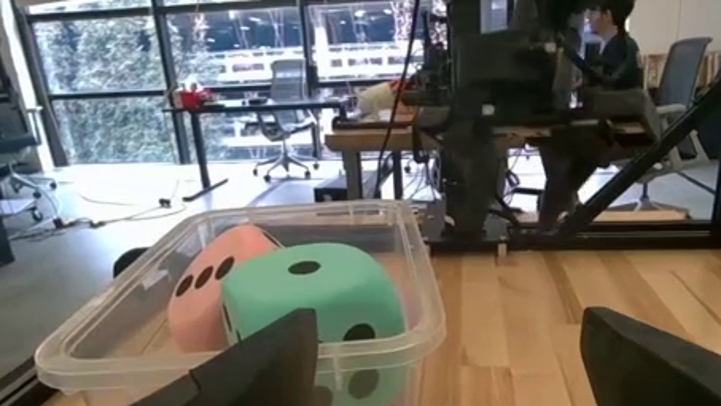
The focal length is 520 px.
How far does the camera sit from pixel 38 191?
13.967 ft

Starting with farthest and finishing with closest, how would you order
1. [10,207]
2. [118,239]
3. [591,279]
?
[10,207], [118,239], [591,279]

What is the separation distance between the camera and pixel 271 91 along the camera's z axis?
4408 mm

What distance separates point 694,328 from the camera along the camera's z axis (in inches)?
18.63

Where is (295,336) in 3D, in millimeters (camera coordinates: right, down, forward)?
(-11, 23, 89)

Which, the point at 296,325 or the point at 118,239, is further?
the point at 118,239

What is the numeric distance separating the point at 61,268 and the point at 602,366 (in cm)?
367.6

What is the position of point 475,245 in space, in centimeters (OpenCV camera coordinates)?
(16.4, 6.1, 72.0)

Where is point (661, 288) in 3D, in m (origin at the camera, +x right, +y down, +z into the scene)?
(0.351, 0.100, 0.563)

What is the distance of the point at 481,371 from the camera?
17.38 inches

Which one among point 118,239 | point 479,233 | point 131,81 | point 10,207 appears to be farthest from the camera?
point 131,81

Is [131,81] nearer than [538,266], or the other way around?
[538,266]

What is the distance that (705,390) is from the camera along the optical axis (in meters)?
0.064

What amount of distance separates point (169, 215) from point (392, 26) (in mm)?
2262

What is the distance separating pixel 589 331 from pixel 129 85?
5078 mm

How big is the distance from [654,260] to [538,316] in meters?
0.235

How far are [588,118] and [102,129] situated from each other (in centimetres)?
509.4

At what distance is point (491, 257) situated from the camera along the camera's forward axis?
0.700 m

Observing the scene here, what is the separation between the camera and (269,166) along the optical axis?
171.64 inches

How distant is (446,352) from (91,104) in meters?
5.007

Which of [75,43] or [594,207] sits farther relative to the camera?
[75,43]

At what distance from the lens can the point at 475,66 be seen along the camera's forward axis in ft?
1.146

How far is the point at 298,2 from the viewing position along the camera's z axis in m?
4.218
